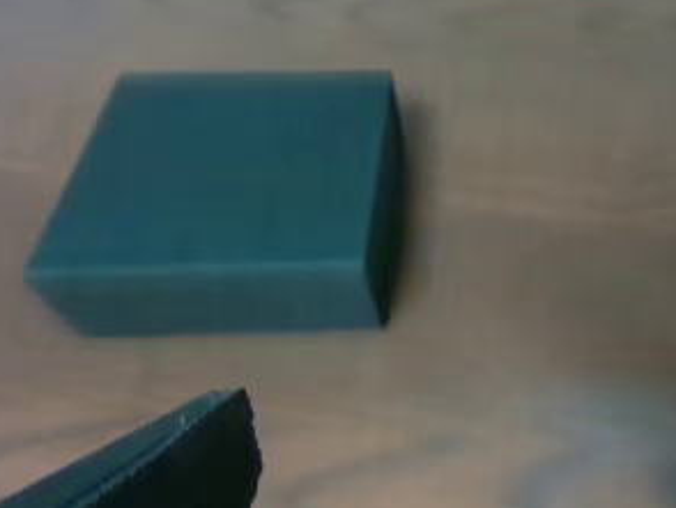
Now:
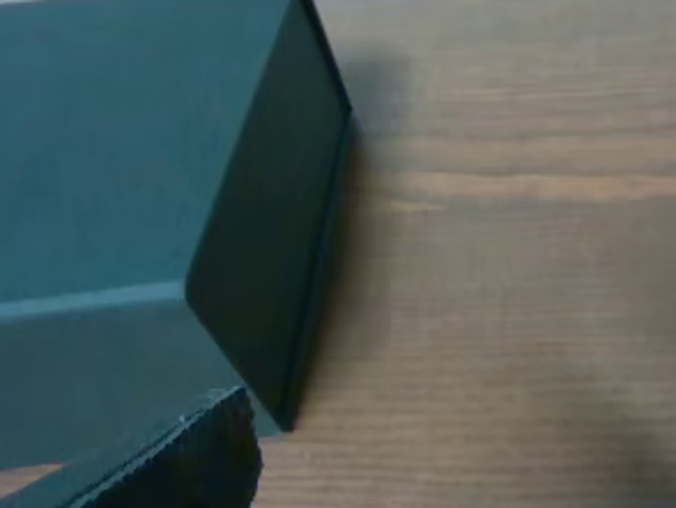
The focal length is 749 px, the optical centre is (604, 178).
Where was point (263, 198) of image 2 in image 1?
[380, 214]
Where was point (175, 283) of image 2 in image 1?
[357, 261]
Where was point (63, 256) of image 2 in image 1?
[304, 244]
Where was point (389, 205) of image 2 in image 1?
[431, 208]
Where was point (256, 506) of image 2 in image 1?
[372, 363]
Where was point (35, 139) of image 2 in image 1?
[269, 176]
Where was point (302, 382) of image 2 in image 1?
[389, 305]
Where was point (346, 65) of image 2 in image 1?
[401, 113]
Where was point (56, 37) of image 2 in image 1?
[257, 106]
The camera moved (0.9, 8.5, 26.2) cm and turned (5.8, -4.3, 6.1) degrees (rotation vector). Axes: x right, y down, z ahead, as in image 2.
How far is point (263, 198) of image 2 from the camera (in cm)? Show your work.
Same point in image 1: (380, 214)
Lens distortion: small
With the camera's turn undone = (380, 214) rotated by (-5.8, 4.3, -6.1) degrees = (447, 310)
Shift in x = 447 - 263 = 184 px
Pixels from centre = 447 - 604 = -157 px
Depth = (focal length * move right - pixels from centre * move ahead) / shift = (749 * 0.9 - (-157) * 26.2) / 184 = (674.1 - (-4113.4)) / 184 = 4787.5 / 184 = 26.0 cm
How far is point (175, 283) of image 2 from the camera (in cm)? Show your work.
Same point in image 1: (357, 261)
Lens distortion: small
With the camera's turn undone = (357, 261) rotated by (-5.8, 4.3, -6.1) degrees = (428, 359)
Shift in x = 428 - 175 = 253 px
Pixels from centre = 428 - 604 = -176 px
Depth = (focal length * move right - pixels from centre * move ahead) / shift = (749 * 0.9 - (-176) * 26.2) / 253 = (674.1 - (-4611.2)) / 253 = 5285.3 / 253 = 20.9 cm
